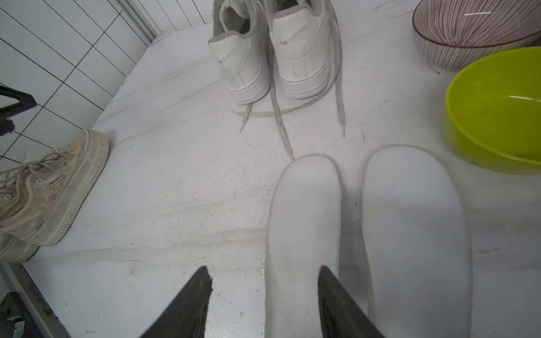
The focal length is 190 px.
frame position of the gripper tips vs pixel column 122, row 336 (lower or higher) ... higher
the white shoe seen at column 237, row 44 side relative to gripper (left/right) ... left
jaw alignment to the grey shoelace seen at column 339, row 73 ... 12 cm to the right, then 8 cm up
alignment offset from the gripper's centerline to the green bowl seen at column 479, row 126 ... 23 cm to the right, then 4 cm up
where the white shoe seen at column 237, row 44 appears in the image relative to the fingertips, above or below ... above
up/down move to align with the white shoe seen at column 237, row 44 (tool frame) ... 12 cm up
